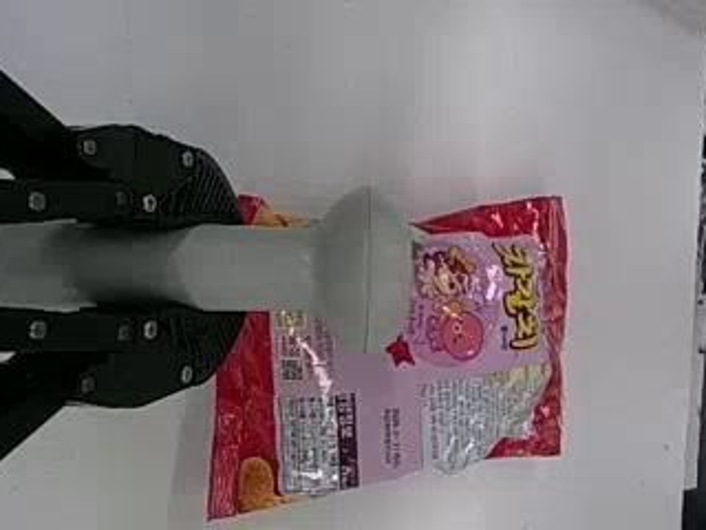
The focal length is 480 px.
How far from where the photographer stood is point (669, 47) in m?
0.451

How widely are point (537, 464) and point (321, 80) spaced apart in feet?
1.118

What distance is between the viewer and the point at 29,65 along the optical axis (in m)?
0.256

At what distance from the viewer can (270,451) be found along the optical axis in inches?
10.14

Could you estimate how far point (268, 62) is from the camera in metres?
0.302

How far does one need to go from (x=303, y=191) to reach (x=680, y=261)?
1.290 ft

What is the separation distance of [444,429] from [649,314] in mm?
301

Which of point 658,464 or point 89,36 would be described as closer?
point 89,36

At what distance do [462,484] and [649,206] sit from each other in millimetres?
312

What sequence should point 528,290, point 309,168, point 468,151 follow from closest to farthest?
point 528,290
point 309,168
point 468,151

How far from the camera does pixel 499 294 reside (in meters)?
0.273

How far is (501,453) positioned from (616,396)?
0.605 feet

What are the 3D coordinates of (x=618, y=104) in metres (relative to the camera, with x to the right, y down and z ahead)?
(0.246, -0.148, 0.421)

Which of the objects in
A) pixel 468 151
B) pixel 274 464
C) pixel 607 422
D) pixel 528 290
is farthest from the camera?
pixel 607 422

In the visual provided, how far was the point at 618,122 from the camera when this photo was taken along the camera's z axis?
0.421m

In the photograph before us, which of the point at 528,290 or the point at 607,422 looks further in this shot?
the point at 607,422

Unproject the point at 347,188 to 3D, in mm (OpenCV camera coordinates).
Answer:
(-3, -51, 322)

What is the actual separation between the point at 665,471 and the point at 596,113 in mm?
355

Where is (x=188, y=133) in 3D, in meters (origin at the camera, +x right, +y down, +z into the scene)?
(-0.094, -0.076, 0.285)

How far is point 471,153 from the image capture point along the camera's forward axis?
360 millimetres

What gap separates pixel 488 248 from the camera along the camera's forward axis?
28.2cm

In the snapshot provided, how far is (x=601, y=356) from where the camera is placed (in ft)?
1.348
